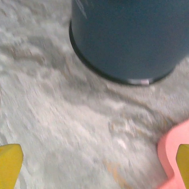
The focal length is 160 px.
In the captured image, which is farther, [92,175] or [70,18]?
[70,18]

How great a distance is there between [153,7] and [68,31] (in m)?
0.20

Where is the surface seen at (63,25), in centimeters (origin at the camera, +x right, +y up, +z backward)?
(-6.1, 13.6, -30.3)

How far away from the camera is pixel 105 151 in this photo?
23.4cm

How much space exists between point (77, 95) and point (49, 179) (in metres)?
0.13

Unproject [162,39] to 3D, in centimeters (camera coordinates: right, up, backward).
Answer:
(7.6, 6.1, -17.2)

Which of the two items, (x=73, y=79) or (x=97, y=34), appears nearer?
(x=97, y=34)

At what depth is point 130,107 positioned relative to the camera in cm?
26.3

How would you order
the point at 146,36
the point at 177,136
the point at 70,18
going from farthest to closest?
1. the point at 70,18
2. the point at 177,136
3. the point at 146,36

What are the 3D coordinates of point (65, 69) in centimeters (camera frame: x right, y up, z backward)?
(-5.1, 4.5, -27.2)

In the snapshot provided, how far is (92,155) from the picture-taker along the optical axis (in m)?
0.23

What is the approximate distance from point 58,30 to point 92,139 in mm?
212

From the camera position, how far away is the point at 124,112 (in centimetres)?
25.9

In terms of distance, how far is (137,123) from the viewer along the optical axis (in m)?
0.26

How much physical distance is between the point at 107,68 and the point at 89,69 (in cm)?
4.1

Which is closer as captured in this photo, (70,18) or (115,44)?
(115,44)

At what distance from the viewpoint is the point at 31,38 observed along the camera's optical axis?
0.28 metres

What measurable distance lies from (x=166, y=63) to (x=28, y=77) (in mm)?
219

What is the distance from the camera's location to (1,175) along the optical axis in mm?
75

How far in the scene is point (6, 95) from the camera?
24.4cm

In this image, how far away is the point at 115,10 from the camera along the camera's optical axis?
0.519 ft

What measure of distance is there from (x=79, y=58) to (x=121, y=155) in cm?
17.7

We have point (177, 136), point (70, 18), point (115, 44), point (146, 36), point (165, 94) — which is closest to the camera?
point (146, 36)
